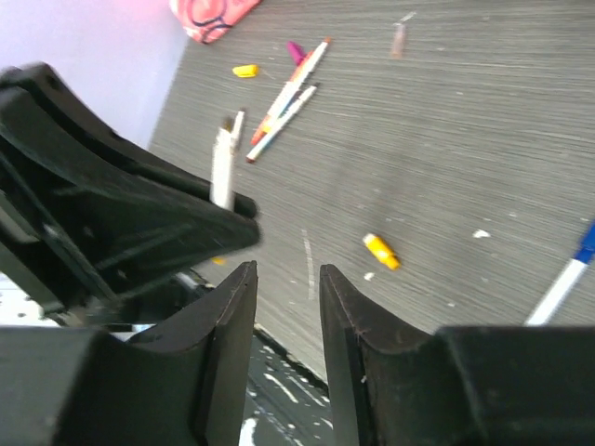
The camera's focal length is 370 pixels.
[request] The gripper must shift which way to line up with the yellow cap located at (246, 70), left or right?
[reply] left
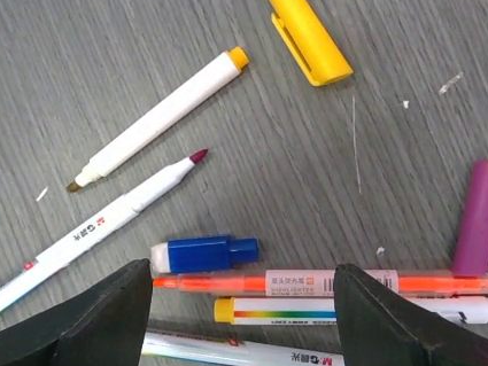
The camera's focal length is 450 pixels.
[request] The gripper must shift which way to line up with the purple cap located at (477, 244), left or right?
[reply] right
